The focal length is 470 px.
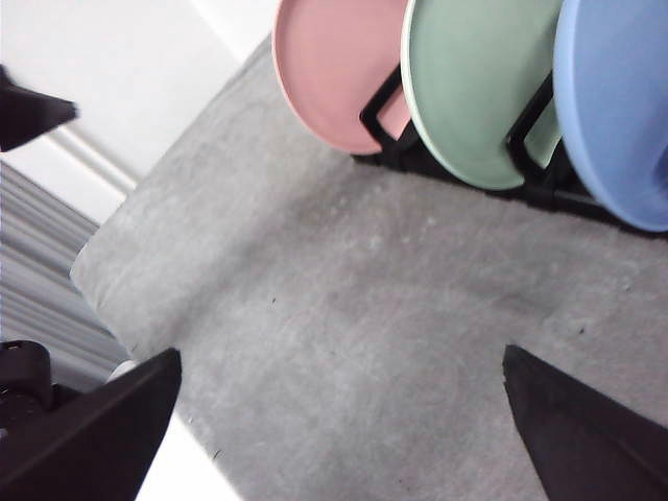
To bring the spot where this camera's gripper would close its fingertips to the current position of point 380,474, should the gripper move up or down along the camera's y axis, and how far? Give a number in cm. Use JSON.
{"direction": "down", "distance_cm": 13.5}

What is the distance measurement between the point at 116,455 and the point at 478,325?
1.035ft

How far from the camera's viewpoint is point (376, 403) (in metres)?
0.378

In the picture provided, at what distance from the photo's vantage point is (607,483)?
0.082 m

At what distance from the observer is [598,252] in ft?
1.171

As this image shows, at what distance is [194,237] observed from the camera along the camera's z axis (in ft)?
2.179

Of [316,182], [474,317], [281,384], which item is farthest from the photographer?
[316,182]

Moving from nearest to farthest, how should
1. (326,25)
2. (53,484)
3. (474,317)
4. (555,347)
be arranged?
1. (53,484)
2. (555,347)
3. (474,317)
4. (326,25)

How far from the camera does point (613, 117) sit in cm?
29.3

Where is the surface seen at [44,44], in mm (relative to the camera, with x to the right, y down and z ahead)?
(-795, -547, 1256)

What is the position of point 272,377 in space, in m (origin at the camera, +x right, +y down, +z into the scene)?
(-0.066, 0.123, 0.451)

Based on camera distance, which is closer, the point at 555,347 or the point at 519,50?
the point at 555,347

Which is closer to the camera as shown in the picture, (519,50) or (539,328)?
(539,328)

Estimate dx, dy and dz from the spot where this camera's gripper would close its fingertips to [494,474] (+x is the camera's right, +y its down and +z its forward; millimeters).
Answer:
(98, 118, 186)

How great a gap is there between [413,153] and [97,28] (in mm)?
1241

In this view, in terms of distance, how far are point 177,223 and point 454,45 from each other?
498 mm

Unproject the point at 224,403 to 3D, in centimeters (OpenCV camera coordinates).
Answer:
(-11.6, 15.3, 46.7)

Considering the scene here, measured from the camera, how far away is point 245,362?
0.482 meters

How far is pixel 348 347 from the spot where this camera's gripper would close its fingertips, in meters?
0.305

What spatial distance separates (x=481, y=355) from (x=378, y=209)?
20.5 centimetres

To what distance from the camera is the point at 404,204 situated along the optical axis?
48.9 cm

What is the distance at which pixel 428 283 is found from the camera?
1.365 ft

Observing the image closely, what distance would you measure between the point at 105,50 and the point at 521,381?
1.563 meters

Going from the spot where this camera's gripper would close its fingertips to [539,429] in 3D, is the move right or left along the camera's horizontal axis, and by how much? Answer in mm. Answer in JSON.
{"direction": "right", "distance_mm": 42}

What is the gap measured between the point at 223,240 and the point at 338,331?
10.03 inches

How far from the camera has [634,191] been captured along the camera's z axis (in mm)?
310

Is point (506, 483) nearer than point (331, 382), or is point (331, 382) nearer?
point (506, 483)
